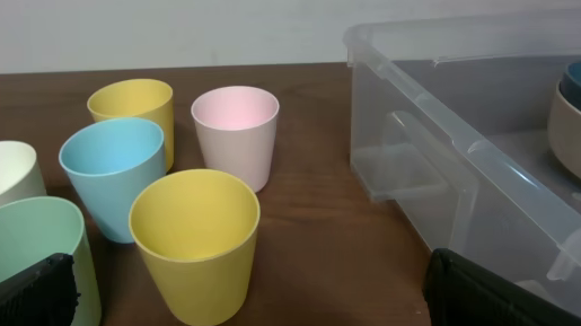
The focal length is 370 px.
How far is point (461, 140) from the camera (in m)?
0.187
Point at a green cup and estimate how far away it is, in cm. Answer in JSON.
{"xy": [33, 229], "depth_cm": 23.3}
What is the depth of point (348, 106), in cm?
47.7
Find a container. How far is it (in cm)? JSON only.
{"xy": [477, 134], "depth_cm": 19.0}
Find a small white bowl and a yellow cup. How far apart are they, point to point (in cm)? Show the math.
Small white bowl: at (574, 129), depth ≈ 29.8 cm
Yellow cup: at (196, 209), depth ≈ 25.2 cm
Offset across the image ≈ 31.0 cm
Depth offset = 29.8 - 25.2 = 4.6 cm
Distance = √(offset across the image² + depth offset²) = √(31.0² + 4.6²) = 31.3 cm
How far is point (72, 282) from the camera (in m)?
0.102
